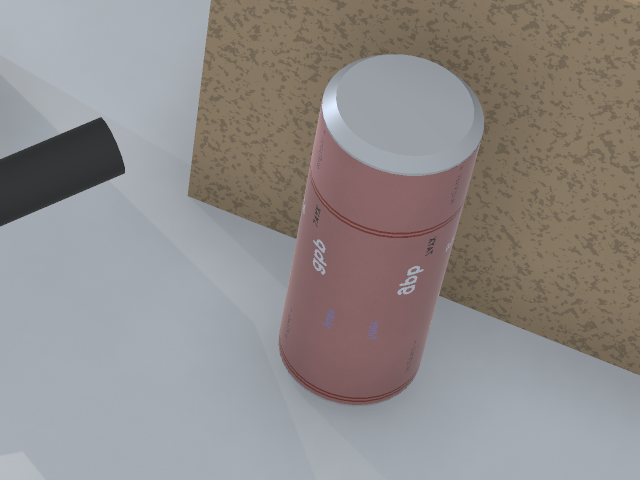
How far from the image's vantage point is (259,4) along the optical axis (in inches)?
28.55

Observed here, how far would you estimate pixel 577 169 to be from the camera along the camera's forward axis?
722 millimetres

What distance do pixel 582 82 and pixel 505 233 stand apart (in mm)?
84

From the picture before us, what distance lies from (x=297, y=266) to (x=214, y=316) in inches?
2.54

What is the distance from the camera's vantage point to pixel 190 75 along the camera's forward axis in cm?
85.4

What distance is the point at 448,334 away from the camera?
30.88 inches

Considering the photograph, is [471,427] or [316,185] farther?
[471,427]

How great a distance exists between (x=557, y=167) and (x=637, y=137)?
3.5cm

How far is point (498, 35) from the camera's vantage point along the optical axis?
0.693 m

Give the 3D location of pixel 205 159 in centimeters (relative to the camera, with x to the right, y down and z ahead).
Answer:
(-4.3, -3.1, 79.3)

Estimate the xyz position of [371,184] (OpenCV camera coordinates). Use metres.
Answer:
(0.016, -0.018, 0.663)

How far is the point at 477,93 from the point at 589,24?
0.183 feet

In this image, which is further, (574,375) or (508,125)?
(574,375)

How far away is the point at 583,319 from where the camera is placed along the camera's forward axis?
77.4 cm

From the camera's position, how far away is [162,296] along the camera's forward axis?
779 millimetres

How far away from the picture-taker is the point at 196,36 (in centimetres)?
86.9

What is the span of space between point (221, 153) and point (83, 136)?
3.01 inches

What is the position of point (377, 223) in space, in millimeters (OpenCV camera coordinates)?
(19, -5, 676)

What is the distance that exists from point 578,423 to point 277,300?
0.396 ft

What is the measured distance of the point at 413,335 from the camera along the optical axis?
731mm

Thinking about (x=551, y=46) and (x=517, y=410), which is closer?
(x=551, y=46)
